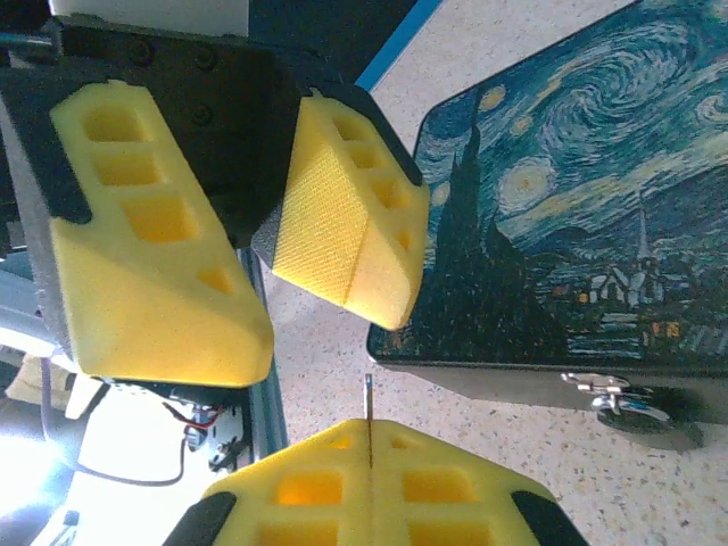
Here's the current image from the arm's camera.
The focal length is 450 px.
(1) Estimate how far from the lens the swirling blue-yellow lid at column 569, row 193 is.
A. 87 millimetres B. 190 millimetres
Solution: B. 190 millimetres
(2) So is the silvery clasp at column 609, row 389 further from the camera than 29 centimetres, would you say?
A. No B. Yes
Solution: A. No
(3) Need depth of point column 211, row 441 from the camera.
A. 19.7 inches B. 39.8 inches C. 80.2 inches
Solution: A. 19.7 inches
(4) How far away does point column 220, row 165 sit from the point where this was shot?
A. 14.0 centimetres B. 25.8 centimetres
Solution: A. 14.0 centimetres
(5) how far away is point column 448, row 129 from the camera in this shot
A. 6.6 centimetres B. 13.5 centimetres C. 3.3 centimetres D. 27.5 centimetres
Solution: D. 27.5 centimetres
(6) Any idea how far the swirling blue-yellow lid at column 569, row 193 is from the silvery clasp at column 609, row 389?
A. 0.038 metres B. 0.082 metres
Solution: B. 0.082 metres
